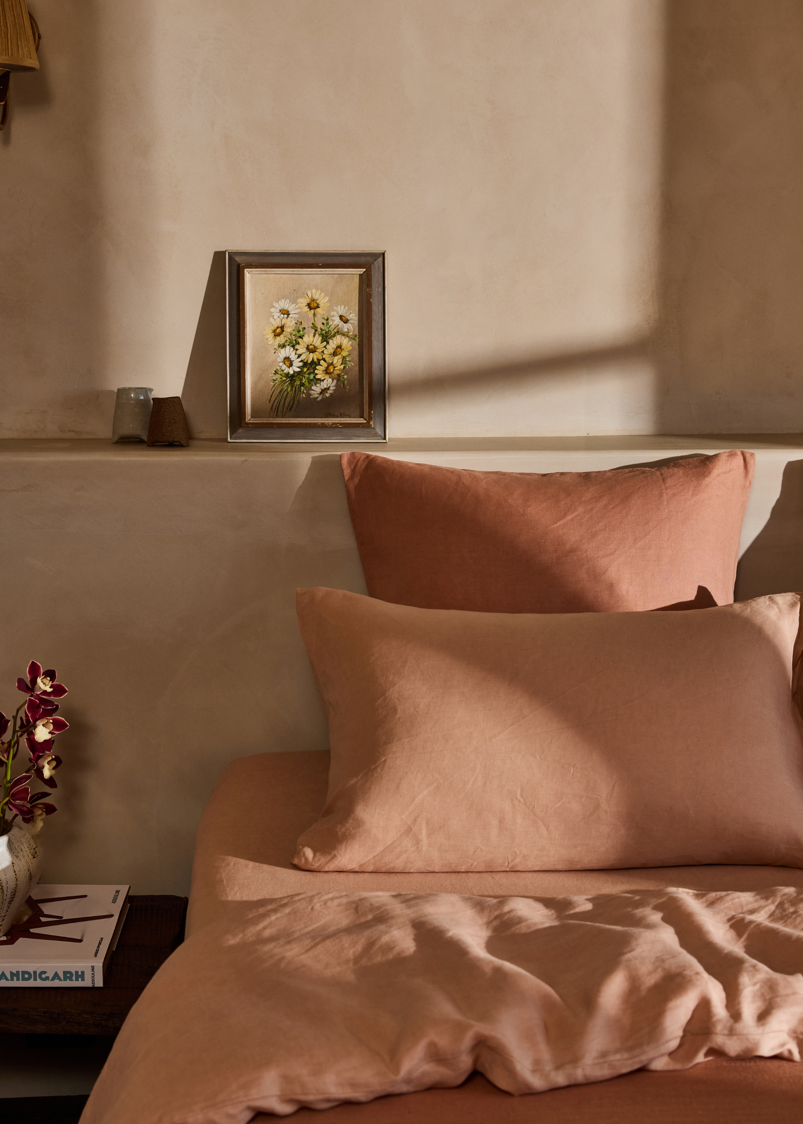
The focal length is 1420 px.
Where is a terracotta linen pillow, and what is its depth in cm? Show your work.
Location: (547, 534)
Endpoints: (358, 534), (739, 534)
Size in pixels = 739 - 358 = 381 px
Real size: about 59.5 cm
Depth = focal length * real size / size in pixels = 1420 * 59.5 / 381 = 221.8 cm
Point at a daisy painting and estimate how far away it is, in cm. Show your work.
Location: (305, 345)
Endpoints: (302, 253), (309, 440)
Size in pixels = sqrt((309 - 302)^2 + (440 - 253)^2) = 187 px
Real size: about 32.5 cm
Depth = focal length * real size / size in pixels = 1420 * 32.5 / 187 = 246.8 cm
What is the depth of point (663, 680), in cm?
197.6
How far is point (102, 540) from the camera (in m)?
2.296
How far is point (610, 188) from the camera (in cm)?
252.5
